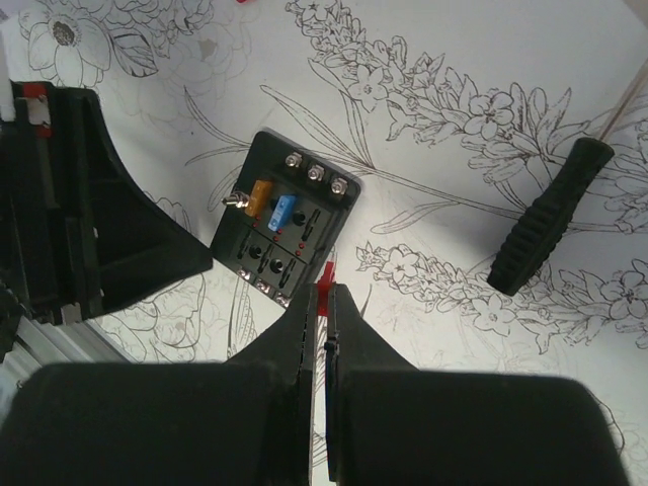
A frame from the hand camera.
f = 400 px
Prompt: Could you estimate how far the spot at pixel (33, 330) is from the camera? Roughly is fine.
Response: 14 in

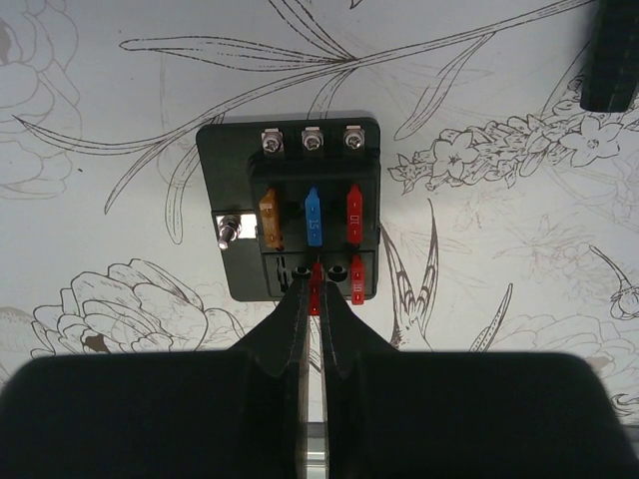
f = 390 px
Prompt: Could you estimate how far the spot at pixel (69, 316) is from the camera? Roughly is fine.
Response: 8 in

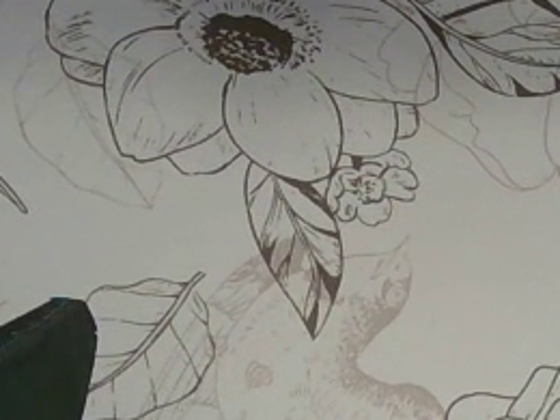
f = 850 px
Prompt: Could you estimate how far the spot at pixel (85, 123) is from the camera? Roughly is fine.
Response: 9 in

